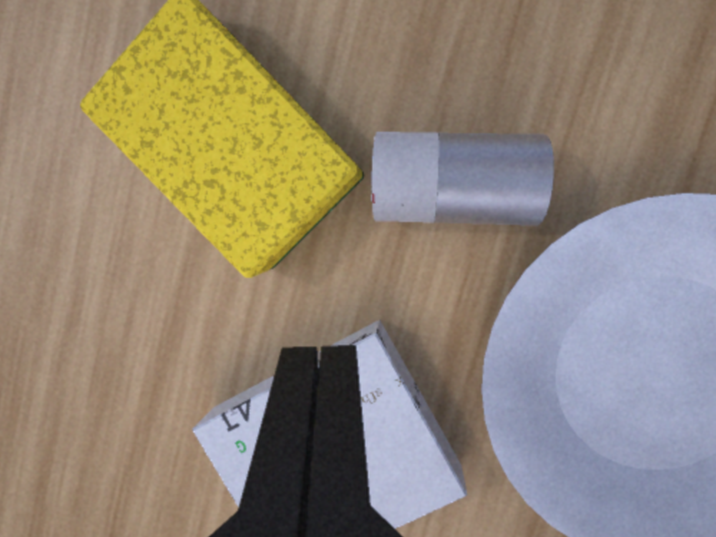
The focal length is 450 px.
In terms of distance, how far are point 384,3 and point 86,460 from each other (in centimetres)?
24.2

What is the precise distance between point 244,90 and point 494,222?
0.101 meters

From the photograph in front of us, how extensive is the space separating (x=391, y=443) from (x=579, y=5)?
184 millimetres

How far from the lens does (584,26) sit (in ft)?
0.557

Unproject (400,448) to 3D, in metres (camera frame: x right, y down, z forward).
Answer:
(0.017, 0.070, 0.176)

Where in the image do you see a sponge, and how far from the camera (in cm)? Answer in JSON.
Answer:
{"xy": [219, 136], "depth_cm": 16.2}

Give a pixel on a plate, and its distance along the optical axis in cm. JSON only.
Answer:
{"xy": [670, 381], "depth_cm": 17.9}

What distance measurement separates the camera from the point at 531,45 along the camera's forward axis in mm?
173

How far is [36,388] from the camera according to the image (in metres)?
0.217

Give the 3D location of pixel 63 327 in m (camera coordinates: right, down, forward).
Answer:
(-0.133, 0.027, 0.211)

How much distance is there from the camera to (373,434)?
0.176 metres

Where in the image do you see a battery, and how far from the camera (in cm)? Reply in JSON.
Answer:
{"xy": [461, 178], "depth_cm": 15.0}

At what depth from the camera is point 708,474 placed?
179 millimetres

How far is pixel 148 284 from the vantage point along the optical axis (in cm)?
20.4

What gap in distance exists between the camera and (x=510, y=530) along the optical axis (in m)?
0.199

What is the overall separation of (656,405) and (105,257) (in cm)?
24.3

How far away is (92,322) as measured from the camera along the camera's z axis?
0.686ft
